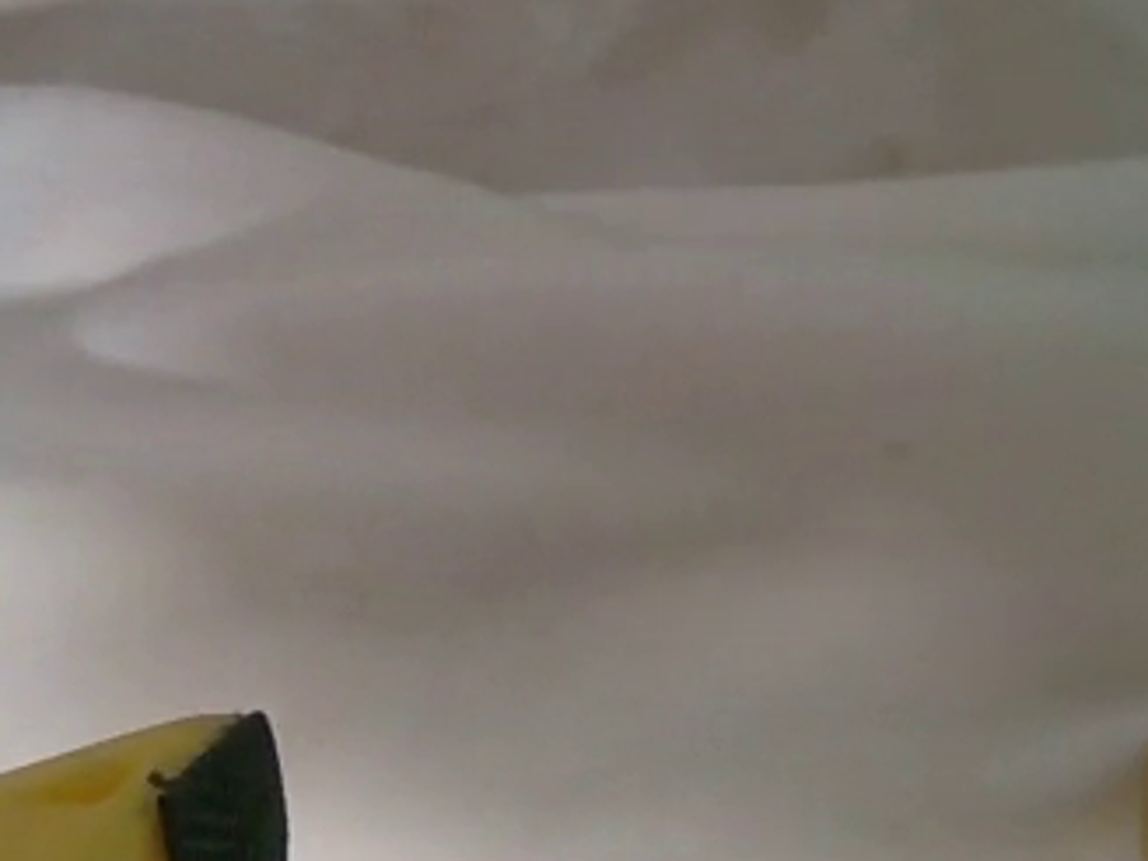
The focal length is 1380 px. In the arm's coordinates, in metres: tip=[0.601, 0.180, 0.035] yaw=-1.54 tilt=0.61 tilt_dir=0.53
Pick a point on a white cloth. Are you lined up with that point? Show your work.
White cloth: pixel (722, 579)
Where the gripper would land if lowered straight down: (789, 714)
Error right in the picture ≈ -0.006 m
Error up in the picture ≈ 0.011 m
Picture right, in the arm's axes = (cos(yaw), sin(yaw)) = (cos(-1.54), sin(-1.54)) = (0.031, -1.000)
Picture up, in the arm's axes = (-sin(yaw), cos(yaw)) = (1.000, 0.031)
Move = error right × picture right + error up × picture up = -0.006 × (0.031, -1.000) + 0.011 × (1.000, 0.031) = (0.011, 0.006) m
Goal = tip + move = (0.601, 0.180) + (0.011, 0.006) = (0.612, 0.186) m
Length of the move = √(0.011² + 0.006²) = 0.013 m
Lined up (within 0.02 m)? 0.013 < 0.02, so yes
